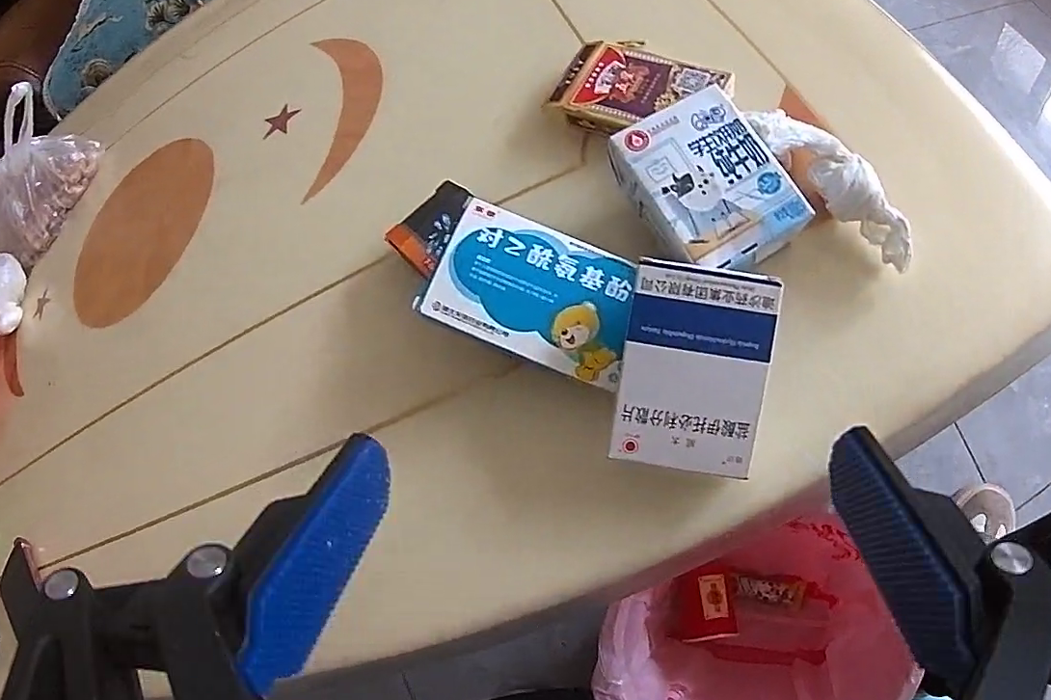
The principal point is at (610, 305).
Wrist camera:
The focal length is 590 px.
Determine the 3D coordinates of the red-gold pack in the camera frame, defined as x right, y down, z forward, and express them in m.
=> (0.015, -0.117, 0.343)
With axes x right, y down, z forward, give the vector in m that goes from the camera to the crumpled white tissue.
=> (0.118, -0.044, 0.277)
